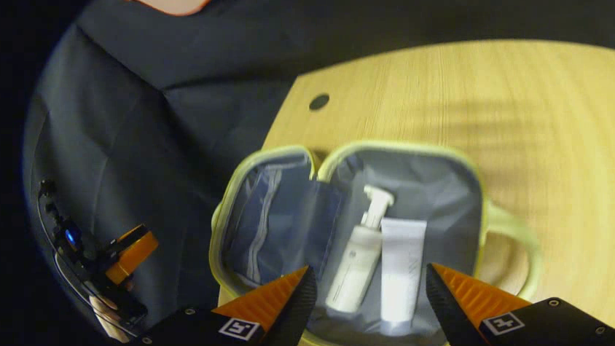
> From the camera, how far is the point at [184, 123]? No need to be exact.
around 0.79 m
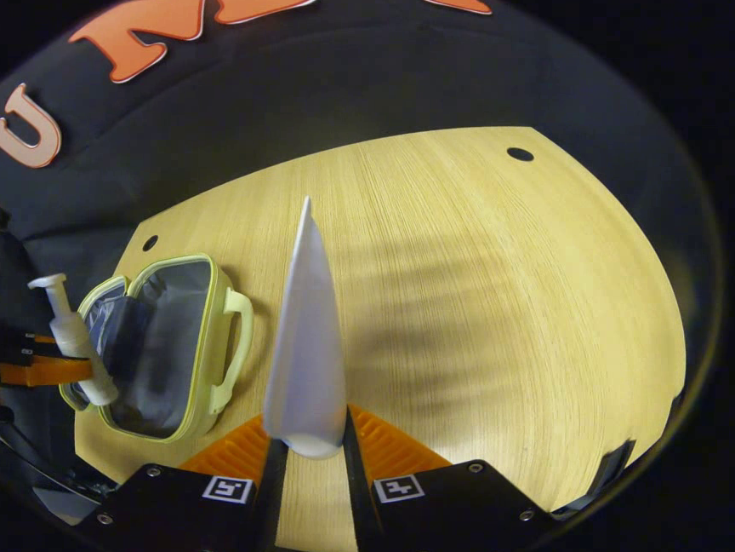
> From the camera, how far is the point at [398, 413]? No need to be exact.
around 0.26 m
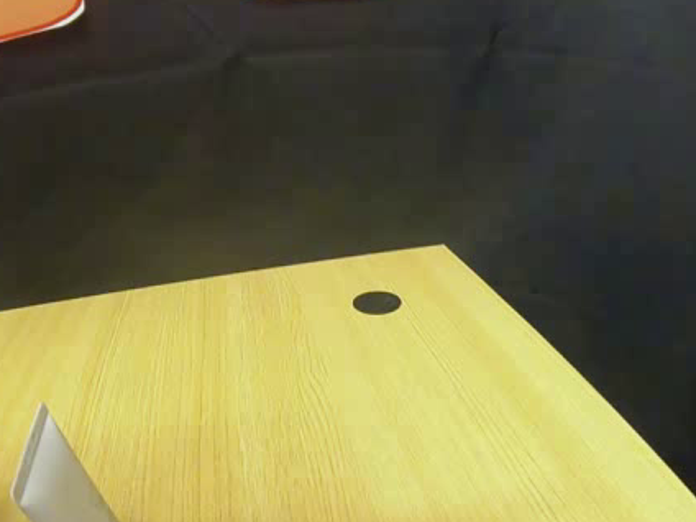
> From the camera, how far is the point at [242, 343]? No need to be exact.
around 0.53 m
